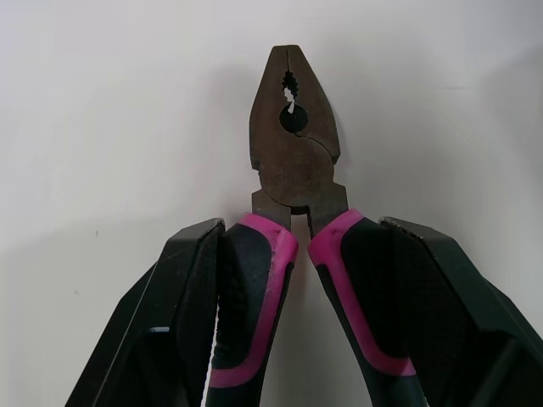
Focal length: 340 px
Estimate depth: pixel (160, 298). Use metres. 0.061 metres.
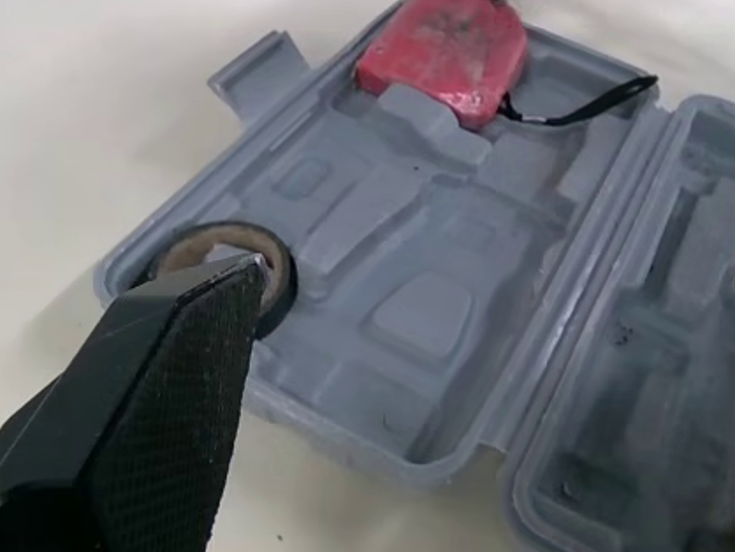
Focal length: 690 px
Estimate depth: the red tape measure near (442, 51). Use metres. 0.274 metres.
